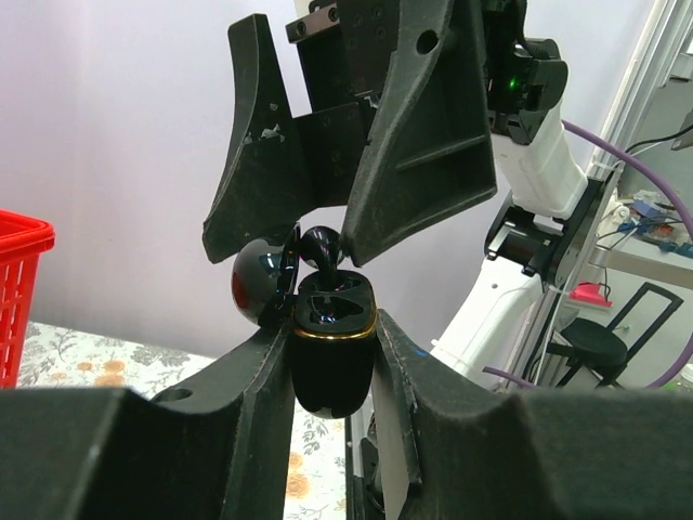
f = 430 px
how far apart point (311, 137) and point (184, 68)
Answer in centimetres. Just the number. 50.0
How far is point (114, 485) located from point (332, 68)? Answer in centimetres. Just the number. 21.8
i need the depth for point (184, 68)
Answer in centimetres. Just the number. 61.7
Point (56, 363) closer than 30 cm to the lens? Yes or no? No
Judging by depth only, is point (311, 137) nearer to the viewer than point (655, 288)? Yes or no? Yes
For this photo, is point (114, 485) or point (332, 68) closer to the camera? point (114, 485)
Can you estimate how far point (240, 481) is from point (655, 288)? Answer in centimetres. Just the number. 215.9
